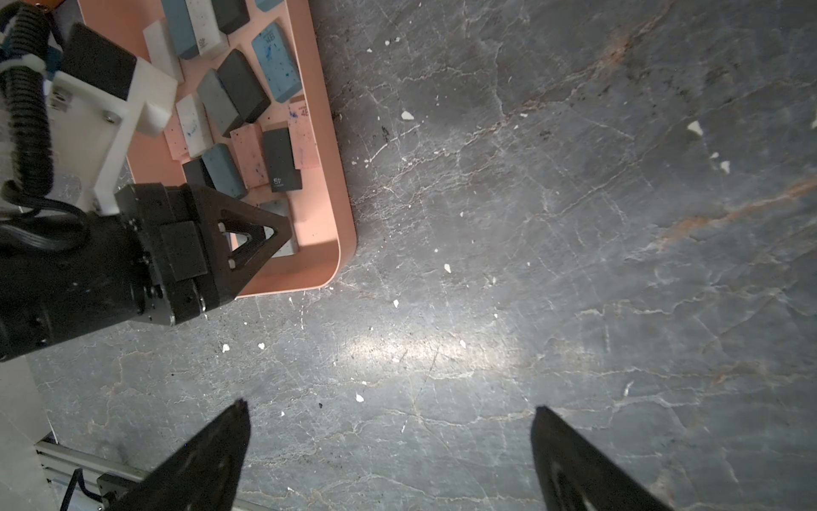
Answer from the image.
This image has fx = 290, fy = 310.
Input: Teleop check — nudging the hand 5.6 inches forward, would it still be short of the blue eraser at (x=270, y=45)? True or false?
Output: true
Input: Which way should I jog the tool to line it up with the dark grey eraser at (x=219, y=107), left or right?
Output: left
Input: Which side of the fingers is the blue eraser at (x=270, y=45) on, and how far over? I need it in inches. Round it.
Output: left: 4 inches
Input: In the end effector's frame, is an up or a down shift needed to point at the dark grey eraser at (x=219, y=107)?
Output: up
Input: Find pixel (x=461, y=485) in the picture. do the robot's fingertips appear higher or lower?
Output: higher
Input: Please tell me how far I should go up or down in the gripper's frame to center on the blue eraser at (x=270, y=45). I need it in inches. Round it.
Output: up: 5 inches
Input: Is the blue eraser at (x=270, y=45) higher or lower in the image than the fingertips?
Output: higher
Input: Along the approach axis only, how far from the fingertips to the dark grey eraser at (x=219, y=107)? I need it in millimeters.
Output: roughly 201 millimeters
